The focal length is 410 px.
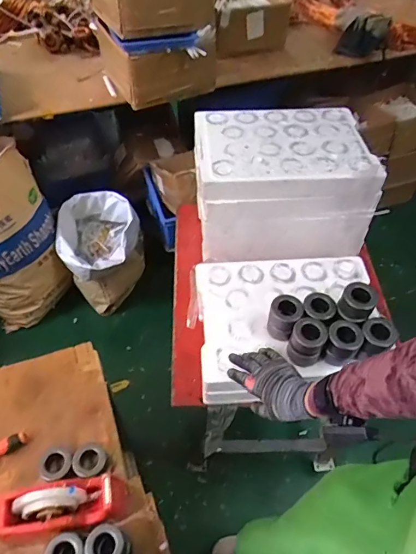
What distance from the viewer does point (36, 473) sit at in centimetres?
76.9

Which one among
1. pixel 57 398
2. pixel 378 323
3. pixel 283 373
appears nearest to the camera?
pixel 283 373

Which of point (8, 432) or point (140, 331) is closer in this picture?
point (8, 432)

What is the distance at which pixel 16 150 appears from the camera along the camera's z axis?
4.636 feet

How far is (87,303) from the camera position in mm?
1706

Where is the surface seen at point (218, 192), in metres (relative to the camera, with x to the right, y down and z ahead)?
(0.022, -0.172, 0.839)

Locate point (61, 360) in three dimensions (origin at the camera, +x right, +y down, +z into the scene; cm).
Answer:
(-32.7, 18.6, 92.8)

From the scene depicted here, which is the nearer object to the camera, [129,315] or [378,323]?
[378,323]

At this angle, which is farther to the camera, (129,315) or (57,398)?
(129,315)

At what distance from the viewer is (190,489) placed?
133.1cm

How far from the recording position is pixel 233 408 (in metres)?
0.85

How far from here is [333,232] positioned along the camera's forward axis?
94.1 centimetres

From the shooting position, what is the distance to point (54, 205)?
1695mm

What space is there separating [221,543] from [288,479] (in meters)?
0.30

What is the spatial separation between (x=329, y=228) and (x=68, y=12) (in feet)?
4.51

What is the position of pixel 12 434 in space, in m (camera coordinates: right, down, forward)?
(-0.379, 0.307, 0.807)

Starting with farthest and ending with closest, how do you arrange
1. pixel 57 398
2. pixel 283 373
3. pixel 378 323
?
pixel 57 398 → pixel 378 323 → pixel 283 373

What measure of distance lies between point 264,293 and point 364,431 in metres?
0.37

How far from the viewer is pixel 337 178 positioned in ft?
2.73

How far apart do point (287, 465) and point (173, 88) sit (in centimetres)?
129.0

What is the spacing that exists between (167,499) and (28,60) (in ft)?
5.55

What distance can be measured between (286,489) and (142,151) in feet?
4.57

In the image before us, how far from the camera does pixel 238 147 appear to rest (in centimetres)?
89.0
